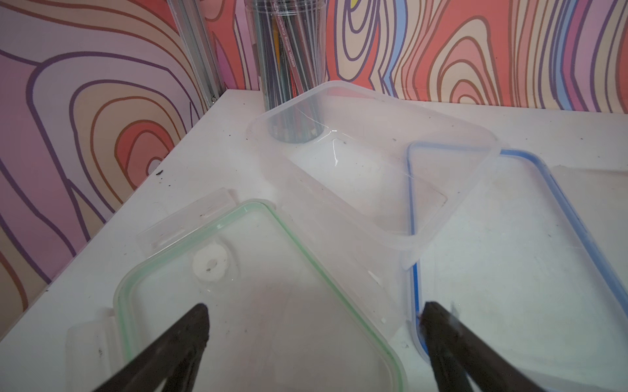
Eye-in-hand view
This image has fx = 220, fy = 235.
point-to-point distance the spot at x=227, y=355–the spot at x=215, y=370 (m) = 0.010
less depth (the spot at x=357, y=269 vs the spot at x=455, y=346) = spot at x=455, y=346
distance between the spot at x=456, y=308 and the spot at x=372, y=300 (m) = 0.062
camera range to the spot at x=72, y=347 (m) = 0.156
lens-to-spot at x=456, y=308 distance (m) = 0.166
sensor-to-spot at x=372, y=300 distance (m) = 0.171
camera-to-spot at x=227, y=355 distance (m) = 0.150
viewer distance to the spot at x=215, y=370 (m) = 0.145
